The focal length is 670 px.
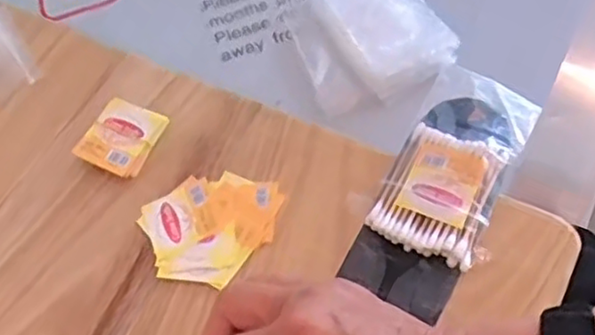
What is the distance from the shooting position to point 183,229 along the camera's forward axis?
39.6 cm

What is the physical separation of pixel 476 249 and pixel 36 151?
0.928ft

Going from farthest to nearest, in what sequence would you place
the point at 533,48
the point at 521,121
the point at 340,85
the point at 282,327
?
the point at 533,48 → the point at 340,85 → the point at 521,121 → the point at 282,327

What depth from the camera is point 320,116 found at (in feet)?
1.64

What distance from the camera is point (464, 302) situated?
1.151 feet

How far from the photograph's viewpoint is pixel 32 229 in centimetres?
41.5

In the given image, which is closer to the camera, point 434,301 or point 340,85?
point 434,301

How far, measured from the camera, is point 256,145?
422 millimetres

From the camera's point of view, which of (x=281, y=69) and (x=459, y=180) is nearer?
(x=459, y=180)

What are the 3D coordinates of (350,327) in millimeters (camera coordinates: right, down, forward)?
(24, 71, 300)

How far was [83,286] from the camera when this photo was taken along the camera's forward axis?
0.39 metres

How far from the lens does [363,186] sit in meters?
0.40

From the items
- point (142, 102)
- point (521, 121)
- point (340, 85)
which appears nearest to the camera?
point (521, 121)

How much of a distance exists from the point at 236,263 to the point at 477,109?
6.71 inches

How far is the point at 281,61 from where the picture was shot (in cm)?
51.6

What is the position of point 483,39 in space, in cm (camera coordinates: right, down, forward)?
(15.7, -10.8, 56.5)

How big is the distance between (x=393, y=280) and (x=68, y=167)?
218 mm

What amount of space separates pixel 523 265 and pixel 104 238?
0.788 ft

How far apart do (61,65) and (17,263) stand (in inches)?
5.54

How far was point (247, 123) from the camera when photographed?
42.9 cm

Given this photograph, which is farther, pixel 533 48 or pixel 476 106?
pixel 533 48

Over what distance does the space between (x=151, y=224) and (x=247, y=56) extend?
0.18 metres

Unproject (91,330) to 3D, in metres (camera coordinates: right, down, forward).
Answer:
(-0.113, 0.090, 0.374)
